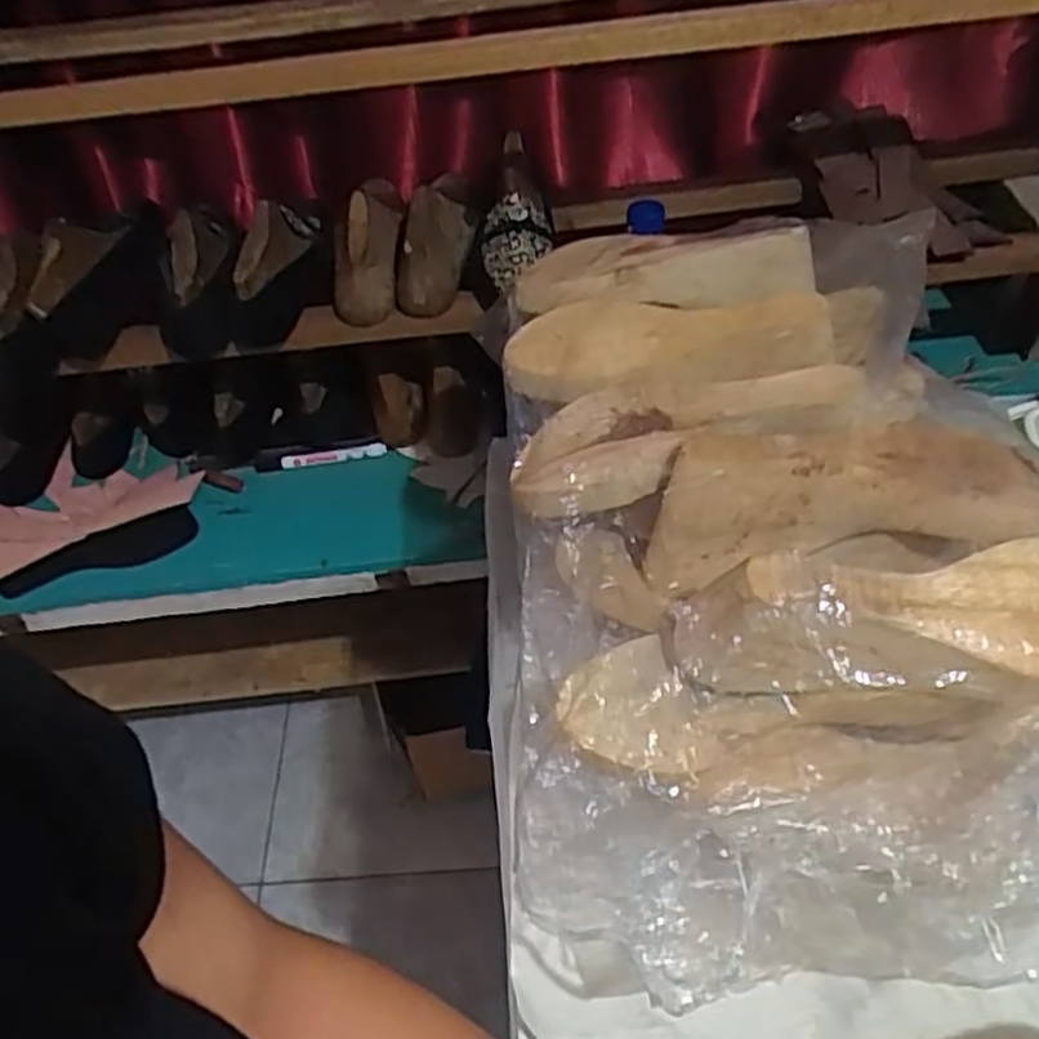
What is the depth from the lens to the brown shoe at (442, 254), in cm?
92.8
